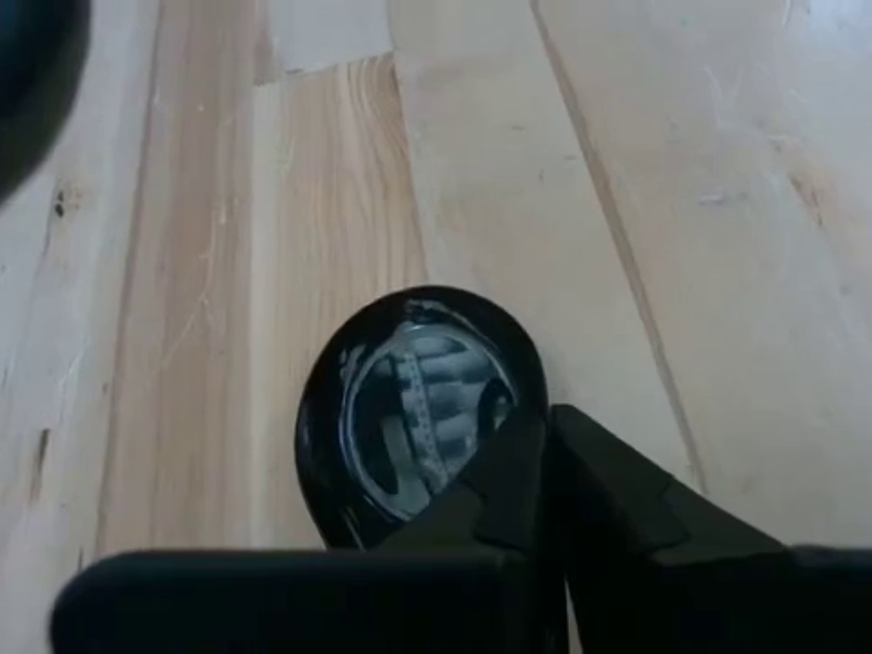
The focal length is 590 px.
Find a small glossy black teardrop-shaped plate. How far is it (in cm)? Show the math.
Position in the image: (427, 369)
Endpoints: (300, 483), (509, 315)
Apparent span = √((509 − 300)² + (483 − 315)²) = 268 px
Actual span ≈ 5.3 cm
Distance = focal length × actual span / apparent span = 590 × 5.3 / 268 = 11.7 cm
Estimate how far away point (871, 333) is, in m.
0.119
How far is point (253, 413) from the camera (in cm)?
13.0
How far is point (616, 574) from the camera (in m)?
0.067
